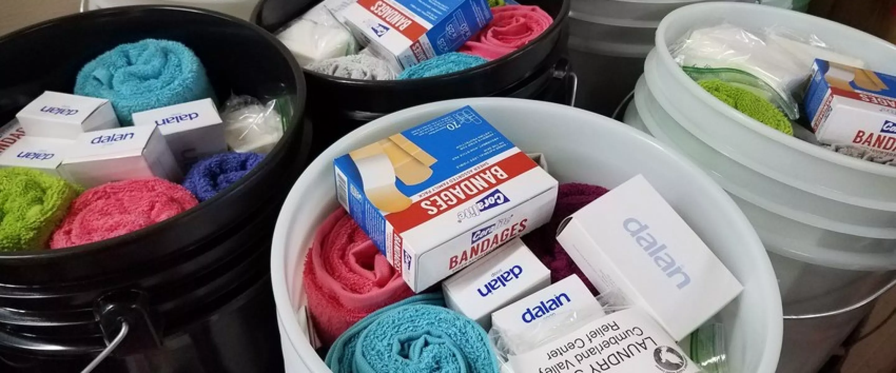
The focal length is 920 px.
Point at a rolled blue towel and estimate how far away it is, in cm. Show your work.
Position in the image: (144, 78)
Endpoints: (74, 83), (207, 76)
Apparent size = √((207 − 74)² + (83 − 76)²) = 133 px
True size ≈ 11.3 cm
Distance = focal length × true size / apparent size = 920 × 11.3 / 133 = 78.2 cm
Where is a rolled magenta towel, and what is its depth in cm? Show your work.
Position in the image: (120, 210)
Endpoints: (54, 232), (188, 191)
Apparent size = √((188 − 54)² + (232 − 191)²) = 140 px
True size ≈ 10.3 cm
Distance = focal length × true size / apparent size = 920 × 10.3 / 140 = 67.7 cm
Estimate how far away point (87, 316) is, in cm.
63.4
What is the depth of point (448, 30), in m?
0.820
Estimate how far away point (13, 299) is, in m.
0.617
